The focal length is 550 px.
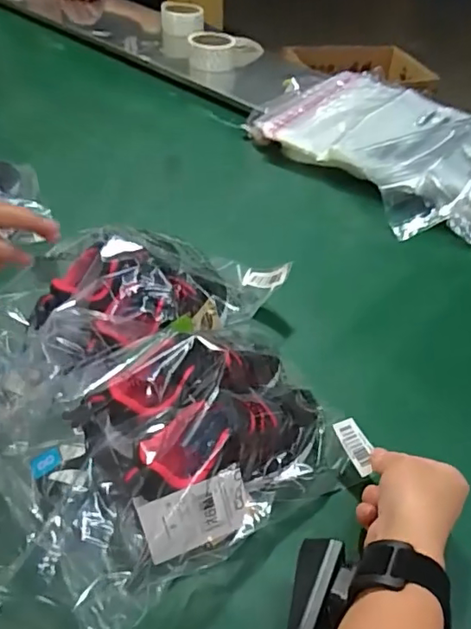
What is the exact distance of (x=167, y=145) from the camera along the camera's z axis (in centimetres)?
91.2

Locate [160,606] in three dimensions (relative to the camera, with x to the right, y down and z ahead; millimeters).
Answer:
(-51, 202, 350)

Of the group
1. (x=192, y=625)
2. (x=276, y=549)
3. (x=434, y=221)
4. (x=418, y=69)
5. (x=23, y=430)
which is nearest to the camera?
(x=192, y=625)

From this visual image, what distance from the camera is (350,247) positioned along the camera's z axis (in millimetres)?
714

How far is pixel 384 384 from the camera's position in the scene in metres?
0.54

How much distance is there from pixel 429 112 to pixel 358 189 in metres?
0.23

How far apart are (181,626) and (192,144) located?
0.74 m

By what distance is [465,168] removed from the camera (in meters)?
0.77

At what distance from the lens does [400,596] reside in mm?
269

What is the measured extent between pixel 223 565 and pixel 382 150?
2.149 feet

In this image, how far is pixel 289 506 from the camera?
0.41 meters

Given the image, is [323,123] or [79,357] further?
[323,123]

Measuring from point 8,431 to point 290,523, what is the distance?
0.24m

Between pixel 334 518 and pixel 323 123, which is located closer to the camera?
pixel 334 518

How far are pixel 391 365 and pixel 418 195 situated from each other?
29.8 centimetres

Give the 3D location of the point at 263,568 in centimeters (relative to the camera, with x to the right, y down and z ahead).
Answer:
(2.1, 18.7, 37.2)

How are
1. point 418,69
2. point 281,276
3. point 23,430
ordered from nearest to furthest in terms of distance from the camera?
point 23,430 → point 281,276 → point 418,69

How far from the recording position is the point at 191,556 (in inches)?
14.54

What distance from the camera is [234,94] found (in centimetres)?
108.8

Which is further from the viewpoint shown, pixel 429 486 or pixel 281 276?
pixel 281 276

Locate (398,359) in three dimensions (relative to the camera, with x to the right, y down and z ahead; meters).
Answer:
(0.177, 0.052, 0.569)

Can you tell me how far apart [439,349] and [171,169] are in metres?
0.49

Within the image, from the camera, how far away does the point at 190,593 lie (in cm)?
35.7
